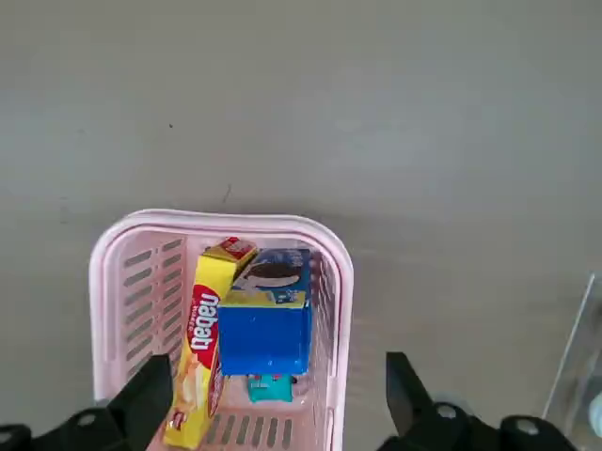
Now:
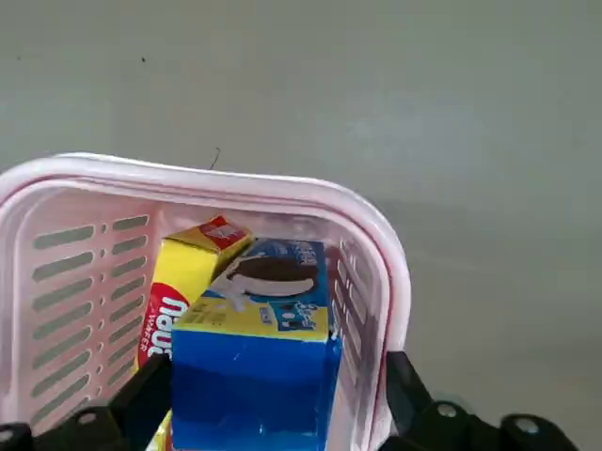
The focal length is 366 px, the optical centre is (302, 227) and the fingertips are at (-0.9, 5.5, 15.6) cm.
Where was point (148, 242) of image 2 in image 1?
[182, 257]
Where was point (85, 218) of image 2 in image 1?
[147, 246]
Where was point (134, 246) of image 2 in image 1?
[174, 261]
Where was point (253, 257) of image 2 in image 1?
[260, 263]
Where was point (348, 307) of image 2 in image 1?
[325, 293]
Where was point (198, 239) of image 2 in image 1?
[221, 253]
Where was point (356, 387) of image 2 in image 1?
[328, 339]
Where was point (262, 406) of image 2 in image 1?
[269, 345]
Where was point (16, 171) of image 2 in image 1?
[117, 225]
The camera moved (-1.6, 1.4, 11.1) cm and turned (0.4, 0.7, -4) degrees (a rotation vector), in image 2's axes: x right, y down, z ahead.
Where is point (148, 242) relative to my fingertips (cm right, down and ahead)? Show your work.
Same point in image 1: (182, 257)
Lens distortion: small
With the camera's turn undone = (182, 257) rotated by (-0.4, -0.7, 4) degrees = (175, 251)
Parallax in x = 175 - 148 = 27 px
Pixels from centre = 175 - 302 = -127 px
Depth = (focal length × move right - pixels from centre × move ahead) / parallax = (366 × (-1.6) - (-127) × 11.1) / 27 = (-585.6 - (-1409.7)) / 27 = 824.1 / 27 = 30.5 cm
Right of the camera = (x - centre x) × depth / focal length = (148 - 302) × 30.5 / 366 = -12.8 cm
Down from the camera = (y - centre y) × depth / focal length = (242 - 227) × 30.5 / 366 = 1.2 cm
From the fingertips = (right, down, depth) - fingertips = (-12.8, 1.2, 30.5) - (-0.9, 5.5, 15.6) = (-11.9, -4.3, 14.9) cm
Between the fingers? no
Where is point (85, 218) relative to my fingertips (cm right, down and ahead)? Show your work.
Same point in image 1: (147, 246)
Lens distortion: small
With the camera's turn undone = (147, 246) rotated by (-0.4, -0.7, 4) degrees = (141, 238)
Parallax in x = 141 - 85 = 56 px
Pixels from centre = 141 - 302 = -161 px
Depth = (focal length × move right - pixels from centre × move ahead) / parallax = (366 × (-1.6) - (-161) × 11.1) / 56 = (-585.6 - (-1787.1)) / 56 = 1201.5 / 56 = 21.5 cm
Right of the camera = (x - centre x) × depth / focal length = (85 - 302) × 21.5 / 366 = -12.7 cm
Down from the camera = (y - centre y) × depth / focal length = (218 - 227) × 21.5 / 366 = -0.5 cm
From the fingertips = (right, down, depth) - fingertips = (-12.7, -0.5, 21.5) - (-0.9, 5.5, 15.6) = (-11.8, -6.0, 5.9) cm
Between the fingers? no
